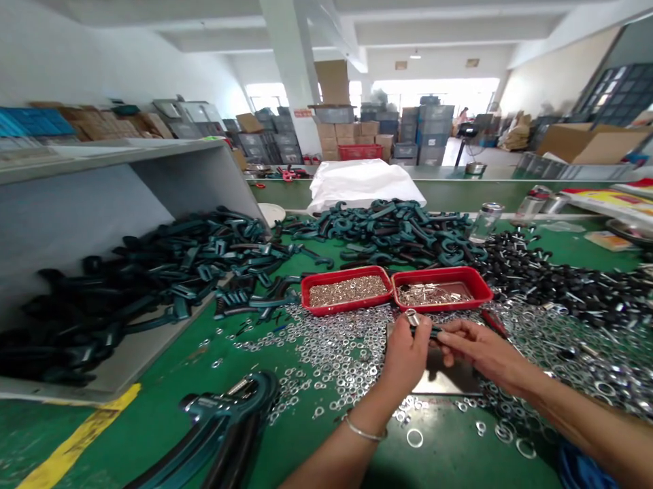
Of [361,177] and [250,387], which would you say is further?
[361,177]

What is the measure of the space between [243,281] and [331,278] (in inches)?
9.94

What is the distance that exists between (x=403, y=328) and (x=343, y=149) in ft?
12.220

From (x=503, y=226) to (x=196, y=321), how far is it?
1.054 meters

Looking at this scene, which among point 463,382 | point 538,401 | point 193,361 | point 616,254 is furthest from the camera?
point 616,254

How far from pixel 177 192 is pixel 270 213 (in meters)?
0.368

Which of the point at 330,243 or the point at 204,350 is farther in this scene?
the point at 330,243

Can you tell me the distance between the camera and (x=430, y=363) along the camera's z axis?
0.322 meters

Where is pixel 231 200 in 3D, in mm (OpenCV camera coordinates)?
(-277, -175, 747)

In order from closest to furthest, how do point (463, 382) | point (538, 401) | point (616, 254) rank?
point (538, 401)
point (463, 382)
point (616, 254)

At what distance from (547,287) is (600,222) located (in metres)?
0.730

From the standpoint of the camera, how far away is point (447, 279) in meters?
0.465

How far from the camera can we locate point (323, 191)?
815 millimetres

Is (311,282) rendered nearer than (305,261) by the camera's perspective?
Yes

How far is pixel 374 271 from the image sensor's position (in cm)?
53.5

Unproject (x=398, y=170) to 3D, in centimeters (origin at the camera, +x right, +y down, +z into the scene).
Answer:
(31.2, -43.1, 89.9)

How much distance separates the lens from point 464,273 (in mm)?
438

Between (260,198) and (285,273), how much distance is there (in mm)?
1179

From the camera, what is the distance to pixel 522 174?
4.951 feet

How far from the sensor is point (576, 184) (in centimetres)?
101.4

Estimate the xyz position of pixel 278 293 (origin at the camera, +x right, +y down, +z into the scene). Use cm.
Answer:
(-11.5, 16.3, 56.1)

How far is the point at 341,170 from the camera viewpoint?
95.7cm

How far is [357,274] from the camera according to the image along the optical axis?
1.768 ft
